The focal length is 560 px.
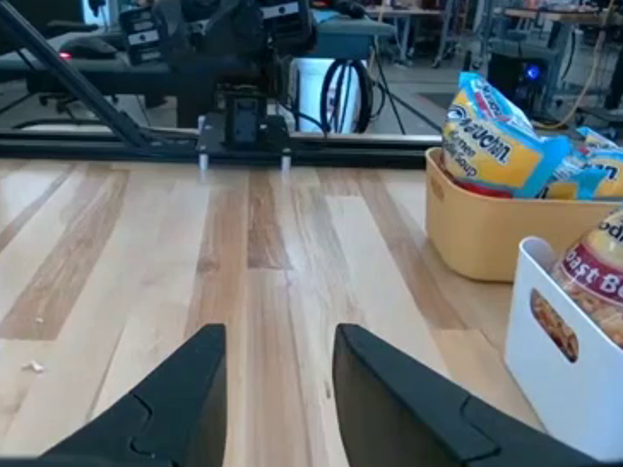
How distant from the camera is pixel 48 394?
313mm

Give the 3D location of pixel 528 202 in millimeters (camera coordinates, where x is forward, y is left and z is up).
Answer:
(453, -162, 23)

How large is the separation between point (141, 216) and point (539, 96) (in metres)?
3.901

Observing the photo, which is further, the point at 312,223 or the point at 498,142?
the point at 312,223

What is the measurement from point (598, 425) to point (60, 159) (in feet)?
2.173

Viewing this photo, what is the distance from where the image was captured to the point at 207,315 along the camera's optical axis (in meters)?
0.408

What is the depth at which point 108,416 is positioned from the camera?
0.064 meters

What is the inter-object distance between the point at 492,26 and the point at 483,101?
13.889ft

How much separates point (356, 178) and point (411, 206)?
0.099 meters

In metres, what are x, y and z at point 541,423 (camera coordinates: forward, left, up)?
(0.341, -0.132, -0.111)

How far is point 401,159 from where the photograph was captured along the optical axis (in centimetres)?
77.9

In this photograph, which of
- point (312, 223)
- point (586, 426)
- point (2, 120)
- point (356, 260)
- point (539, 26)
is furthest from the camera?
point (539, 26)

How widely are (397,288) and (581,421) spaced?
19.2 centimetres

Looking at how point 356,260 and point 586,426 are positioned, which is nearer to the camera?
point 586,426

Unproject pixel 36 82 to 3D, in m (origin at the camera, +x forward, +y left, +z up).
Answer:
(0.767, 0.400, 0.221)

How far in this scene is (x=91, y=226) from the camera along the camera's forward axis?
0.529 meters

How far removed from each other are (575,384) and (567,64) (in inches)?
166.21

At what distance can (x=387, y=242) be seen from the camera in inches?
21.80

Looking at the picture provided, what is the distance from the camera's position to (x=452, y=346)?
1.328 feet

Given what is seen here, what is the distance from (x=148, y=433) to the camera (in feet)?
0.199

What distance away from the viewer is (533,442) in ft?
0.217

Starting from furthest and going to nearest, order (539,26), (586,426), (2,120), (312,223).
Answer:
(539,26) → (2,120) → (312,223) → (586,426)

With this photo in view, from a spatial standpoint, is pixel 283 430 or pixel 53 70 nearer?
pixel 283 430
